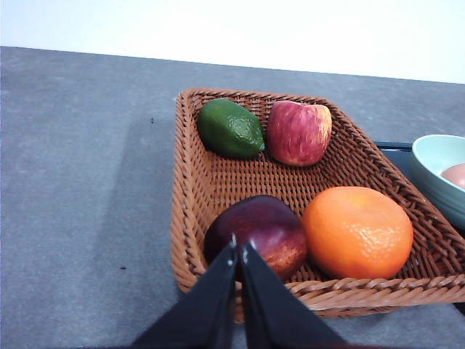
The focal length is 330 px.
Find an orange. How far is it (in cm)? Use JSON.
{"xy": [357, 232], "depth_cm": 21.5}
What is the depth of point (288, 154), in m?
0.348
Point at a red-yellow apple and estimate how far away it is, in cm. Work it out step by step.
Location: (298, 134)
Edges: (267, 129), (330, 138)
Size in pixels = sqrt((330 - 267)**2 + (138 - 129)**2) = 64 px
Real size ~ 6.8 cm
Distance = focal length * real size / size in pixels = 330 * 6.8 / 64 = 35.1 cm
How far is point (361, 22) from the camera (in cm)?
68.7
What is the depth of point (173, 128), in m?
0.442
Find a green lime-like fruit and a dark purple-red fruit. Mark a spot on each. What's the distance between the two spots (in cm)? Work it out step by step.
Green lime-like fruit: at (230, 129), depth ~ 34.5 cm
Dark purple-red fruit: at (259, 233), depth ~ 20.0 cm
Offset in the image plane ~ 8.6 cm
Depth offset = 34.5 - 20.0 = 14.5 cm
Straight-line distance = sqrt(offset in the image plane**2 + depth offset**2) = sqrt(8.6**2 + 14.5**2) = 16.9 cm
